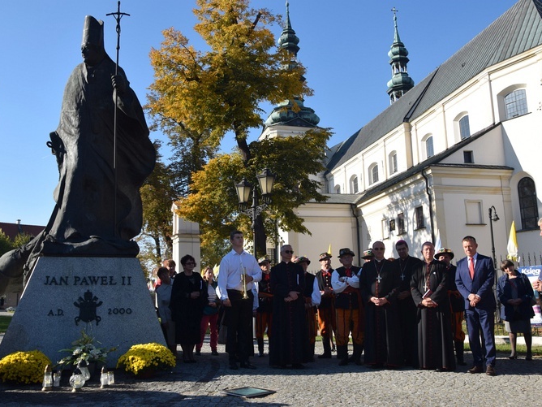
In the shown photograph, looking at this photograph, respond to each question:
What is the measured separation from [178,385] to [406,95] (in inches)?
1703

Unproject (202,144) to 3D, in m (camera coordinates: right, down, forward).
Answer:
(-3.08, -2.66, 24.46)

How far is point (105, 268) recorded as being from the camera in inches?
297

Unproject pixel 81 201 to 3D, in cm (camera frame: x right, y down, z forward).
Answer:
(-279, -2, 803)

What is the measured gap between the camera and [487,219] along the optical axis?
95.2ft

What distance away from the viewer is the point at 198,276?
8.90m

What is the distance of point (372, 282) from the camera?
846cm

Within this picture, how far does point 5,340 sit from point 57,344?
0.63 m

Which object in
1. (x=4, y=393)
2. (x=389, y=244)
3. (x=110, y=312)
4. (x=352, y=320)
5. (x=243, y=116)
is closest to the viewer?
(x=4, y=393)

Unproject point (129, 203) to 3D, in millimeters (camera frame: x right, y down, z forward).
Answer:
(-2251, 0, 8661)

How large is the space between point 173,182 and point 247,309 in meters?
24.7

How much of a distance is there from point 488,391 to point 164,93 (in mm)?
18168

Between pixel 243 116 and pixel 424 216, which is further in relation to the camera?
pixel 424 216

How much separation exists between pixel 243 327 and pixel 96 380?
7.45 feet

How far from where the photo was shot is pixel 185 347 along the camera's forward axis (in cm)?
869

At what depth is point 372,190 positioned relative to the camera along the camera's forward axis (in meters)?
39.3

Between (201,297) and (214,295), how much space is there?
1335 millimetres

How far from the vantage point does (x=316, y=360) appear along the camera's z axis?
9243 millimetres

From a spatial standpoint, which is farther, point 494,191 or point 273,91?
point 494,191

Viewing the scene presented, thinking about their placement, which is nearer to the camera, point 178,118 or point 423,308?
point 423,308

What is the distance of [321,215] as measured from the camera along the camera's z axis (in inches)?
1515

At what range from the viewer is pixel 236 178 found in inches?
849

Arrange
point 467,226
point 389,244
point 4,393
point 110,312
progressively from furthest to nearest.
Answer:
point 389,244
point 467,226
point 110,312
point 4,393
